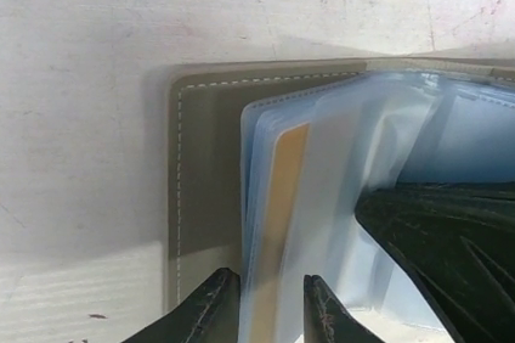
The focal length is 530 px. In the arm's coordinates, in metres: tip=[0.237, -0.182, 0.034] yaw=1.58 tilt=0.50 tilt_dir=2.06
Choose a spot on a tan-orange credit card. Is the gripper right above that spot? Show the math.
Tan-orange credit card: at (286, 204)
Spot straight below the gripper: (257, 264)
Offset right in the image ≈ 0.010 m
Offset up in the image ≈ 0.018 m
Image right, in the arm's axes = (cos(yaw), sin(yaw)) = (cos(1.58), sin(1.58)) = (-0.009, 1.000)
Image up, in the arm's axes = (-sin(yaw), cos(yaw)) = (-1.000, -0.009)
Move = offset right · image right + offset up · image up = 0.010 · (-0.009, 1.000) + 0.018 · (-1.000, -0.009) = (-0.018, 0.010) m
Goal = tip + move = (0.237, -0.182) + (-0.018, 0.010) = (0.219, -0.172) m
Distance to move = √((-0.018)² + 0.010²) = 0.021 m
Lined up (within 0.02 m)? 0.021 ≥ 0.02, so no
